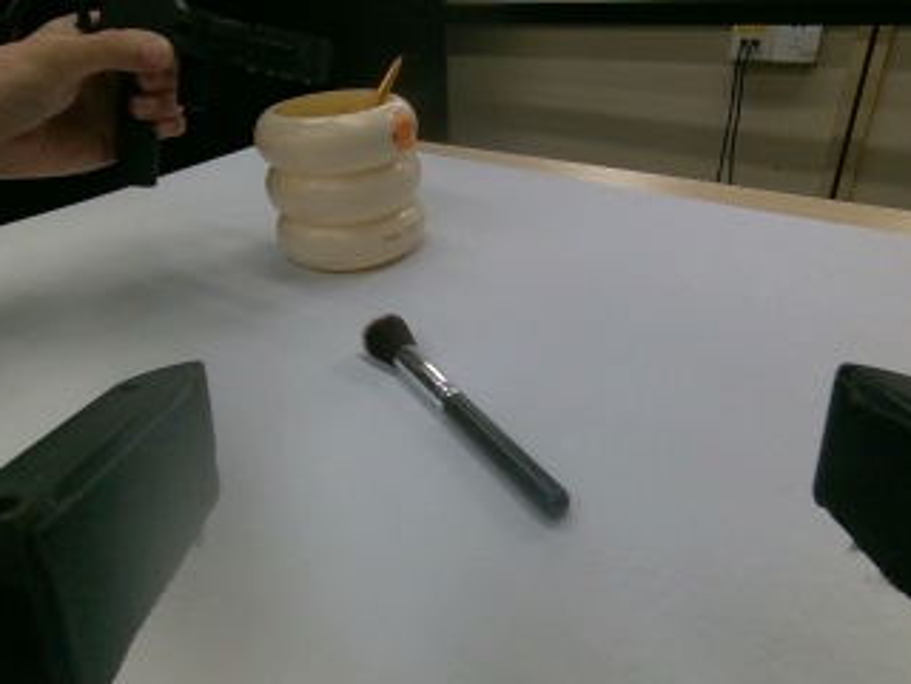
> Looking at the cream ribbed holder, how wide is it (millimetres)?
98 millimetres.
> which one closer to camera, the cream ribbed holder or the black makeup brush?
The black makeup brush.
